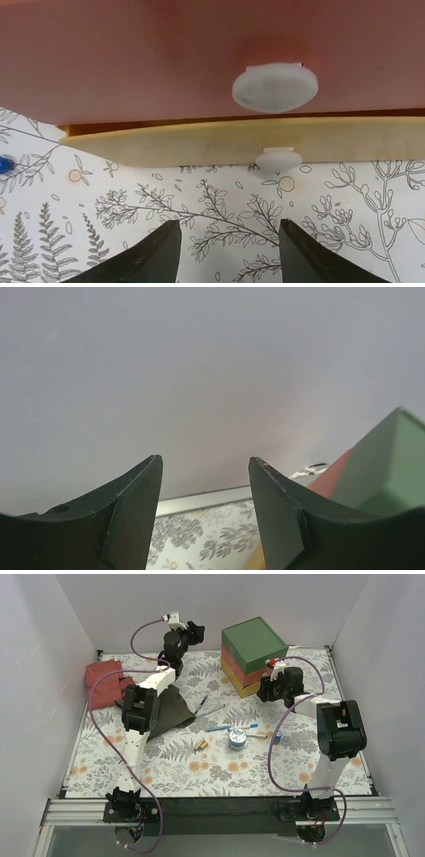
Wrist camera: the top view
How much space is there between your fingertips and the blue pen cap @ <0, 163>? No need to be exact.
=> about 165 millimetres
